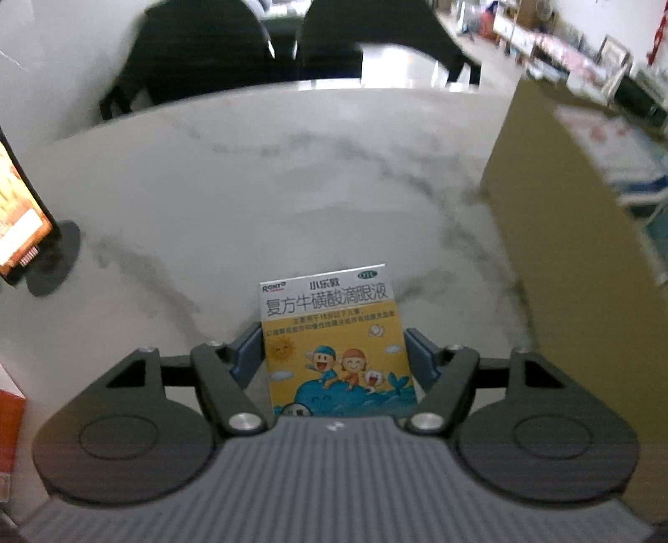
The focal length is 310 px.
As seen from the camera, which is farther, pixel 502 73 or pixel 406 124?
pixel 502 73

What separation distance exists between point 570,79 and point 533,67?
486 mm

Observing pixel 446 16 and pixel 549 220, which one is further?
pixel 446 16

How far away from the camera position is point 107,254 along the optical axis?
199 millimetres

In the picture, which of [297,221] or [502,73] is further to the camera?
[502,73]

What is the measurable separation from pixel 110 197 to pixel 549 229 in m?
0.352

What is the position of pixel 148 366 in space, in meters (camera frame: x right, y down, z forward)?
(-0.055, 0.031, 0.076)

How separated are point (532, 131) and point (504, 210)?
65mm

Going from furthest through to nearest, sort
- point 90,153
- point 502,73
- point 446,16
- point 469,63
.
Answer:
point 446,16
point 502,73
point 469,63
point 90,153

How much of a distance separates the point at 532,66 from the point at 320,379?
285.8 cm

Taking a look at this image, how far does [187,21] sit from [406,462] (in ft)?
2.939

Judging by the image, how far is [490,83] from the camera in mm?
1801

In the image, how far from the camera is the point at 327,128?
0.872 feet

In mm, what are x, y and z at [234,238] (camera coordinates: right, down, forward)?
(-70, -16, 206)

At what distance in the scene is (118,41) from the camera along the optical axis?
21.68 inches

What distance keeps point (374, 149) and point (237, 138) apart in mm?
124

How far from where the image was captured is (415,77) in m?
1.795

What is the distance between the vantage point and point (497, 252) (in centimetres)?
20.2

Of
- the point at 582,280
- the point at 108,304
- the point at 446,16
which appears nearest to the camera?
the point at 582,280

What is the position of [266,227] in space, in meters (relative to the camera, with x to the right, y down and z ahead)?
(-0.048, -0.024, 0.211)

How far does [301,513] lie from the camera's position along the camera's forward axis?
0.128ft

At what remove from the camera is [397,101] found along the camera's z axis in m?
0.295

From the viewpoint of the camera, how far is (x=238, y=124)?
0.894ft
